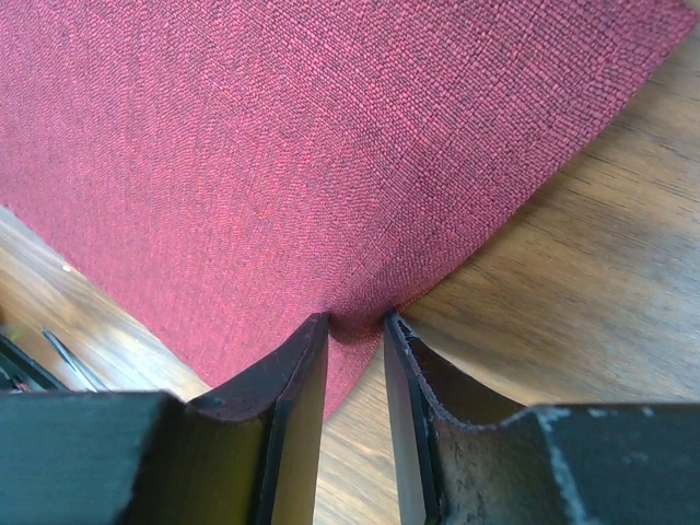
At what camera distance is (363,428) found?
0.197 metres

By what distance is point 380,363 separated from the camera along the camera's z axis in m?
0.168

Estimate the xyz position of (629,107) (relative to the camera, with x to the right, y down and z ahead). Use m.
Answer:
(0.055, -0.033, 0.086)

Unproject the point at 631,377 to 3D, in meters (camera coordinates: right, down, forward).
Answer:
(0.074, 0.029, 0.116)

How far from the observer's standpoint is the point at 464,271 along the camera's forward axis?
0.126 m

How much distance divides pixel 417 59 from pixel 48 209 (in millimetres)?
233

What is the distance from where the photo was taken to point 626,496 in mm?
29

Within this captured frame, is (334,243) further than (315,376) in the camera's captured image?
Yes

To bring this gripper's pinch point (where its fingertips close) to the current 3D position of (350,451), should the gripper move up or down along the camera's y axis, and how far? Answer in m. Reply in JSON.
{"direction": "down", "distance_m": 0.073}

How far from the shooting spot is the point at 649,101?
0.275ft

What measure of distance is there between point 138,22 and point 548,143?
133 mm

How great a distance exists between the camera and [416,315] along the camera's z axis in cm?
14.4

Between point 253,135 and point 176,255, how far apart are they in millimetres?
86

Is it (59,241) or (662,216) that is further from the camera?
(59,241)

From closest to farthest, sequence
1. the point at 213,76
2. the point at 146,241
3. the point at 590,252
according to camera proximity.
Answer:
the point at 590,252, the point at 213,76, the point at 146,241

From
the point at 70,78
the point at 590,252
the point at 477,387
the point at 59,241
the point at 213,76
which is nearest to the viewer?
the point at 477,387

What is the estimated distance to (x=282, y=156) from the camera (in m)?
0.135

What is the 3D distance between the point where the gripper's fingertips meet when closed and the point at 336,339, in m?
0.021

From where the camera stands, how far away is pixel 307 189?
136 millimetres

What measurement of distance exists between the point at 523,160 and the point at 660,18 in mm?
34

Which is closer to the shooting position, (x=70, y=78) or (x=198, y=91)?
(x=198, y=91)

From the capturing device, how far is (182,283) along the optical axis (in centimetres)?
20.7

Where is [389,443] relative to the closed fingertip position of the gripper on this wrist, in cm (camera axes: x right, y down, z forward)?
(1.5, 6.0, 4.2)

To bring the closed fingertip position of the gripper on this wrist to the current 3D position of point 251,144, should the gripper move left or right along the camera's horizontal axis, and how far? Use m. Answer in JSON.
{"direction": "left", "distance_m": 0.034}

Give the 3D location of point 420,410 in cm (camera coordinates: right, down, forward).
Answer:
(1.0, 2.4, 7.2)

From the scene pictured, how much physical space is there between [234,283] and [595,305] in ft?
0.447
